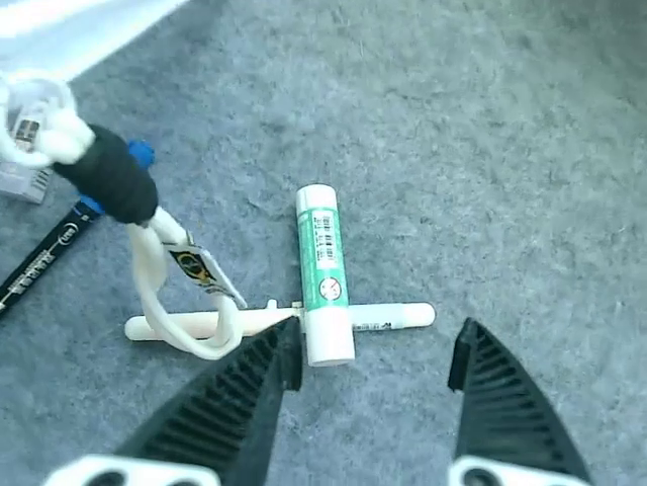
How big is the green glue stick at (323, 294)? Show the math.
Real size ≈ 8.1 cm
Opposite edges: (310, 186), (332, 364)
Size in pixels = sqrt((332 - 310)^2 + (364 - 186)^2) = 179 px
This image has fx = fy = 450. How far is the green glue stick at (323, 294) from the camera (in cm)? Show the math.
Depth = focal length * real size / size in pixels = 450 * 8.1 / 179 = 20.4 cm
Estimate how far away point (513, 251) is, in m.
0.220
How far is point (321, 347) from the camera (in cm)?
18.8
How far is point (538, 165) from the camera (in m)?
0.228
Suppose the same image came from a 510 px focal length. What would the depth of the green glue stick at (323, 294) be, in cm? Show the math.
Depth = focal length * real size / size in pixels = 510 * 8.1 / 179 = 23.1 cm
